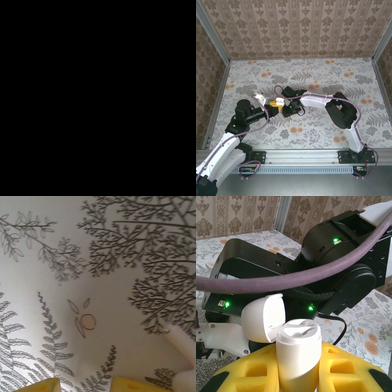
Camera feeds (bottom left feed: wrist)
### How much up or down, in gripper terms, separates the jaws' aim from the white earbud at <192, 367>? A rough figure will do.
up by 2 centimeters

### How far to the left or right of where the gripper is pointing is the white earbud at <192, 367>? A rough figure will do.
right by 4 centimeters

